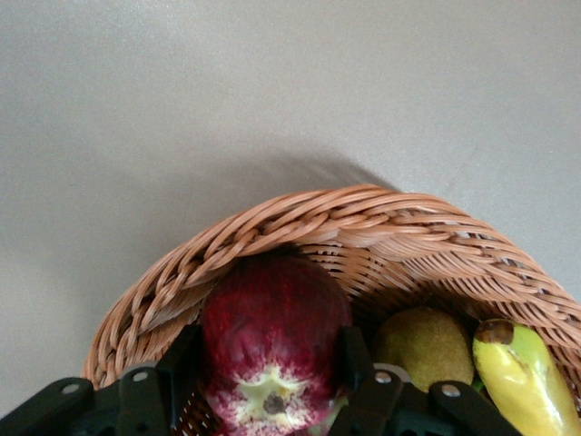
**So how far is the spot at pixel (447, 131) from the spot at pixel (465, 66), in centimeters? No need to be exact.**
4 centimeters

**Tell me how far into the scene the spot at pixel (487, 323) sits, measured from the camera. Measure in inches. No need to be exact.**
7 inches

